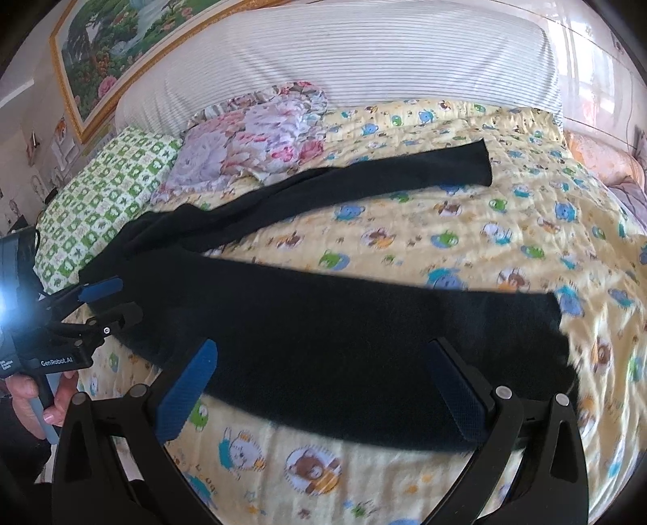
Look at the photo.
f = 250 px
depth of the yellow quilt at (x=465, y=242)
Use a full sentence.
Relative to the camera, the yellow quilt at (x=465, y=242) sits at a depth of 7.6 inches.
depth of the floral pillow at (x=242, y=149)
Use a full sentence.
Relative to the camera, the floral pillow at (x=242, y=149) sits at a depth of 17.2 inches.
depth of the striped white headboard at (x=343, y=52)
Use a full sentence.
Relative to the camera, the striped white headboard at (x=343, y=52) sits at a depth of 16.7 inches.
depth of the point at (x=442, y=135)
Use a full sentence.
Relative to the camera, the point at (x=442, y=135) sits at a depth of 14.0 inches.
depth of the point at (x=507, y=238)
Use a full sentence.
Relative to the camera, the point at (x=507, y=238) sits at a depth of 7.3 inches.
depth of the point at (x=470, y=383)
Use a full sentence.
Relative to the camera, the point at (x=470, y=383) sits at a depth of 2.6 inches.
